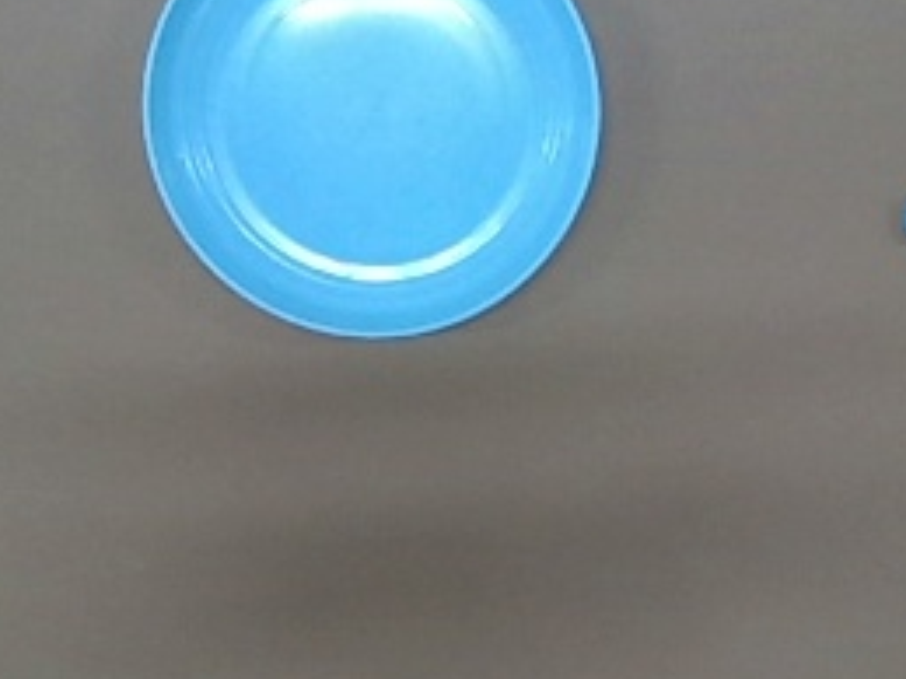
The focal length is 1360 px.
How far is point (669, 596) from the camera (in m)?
0.656
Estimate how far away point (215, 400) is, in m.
0.634
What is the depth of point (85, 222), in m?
0.618
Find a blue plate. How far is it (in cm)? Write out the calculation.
Location: (376, 106)
Endpoints: (145, 110), (599, 110)
Span in the image = 599 - 145 = 454 px
Real span ~ 19.7 cm
Distance = focal length * real span / span in the image = 1360 * 19.7 / 454 = 59.0 cm
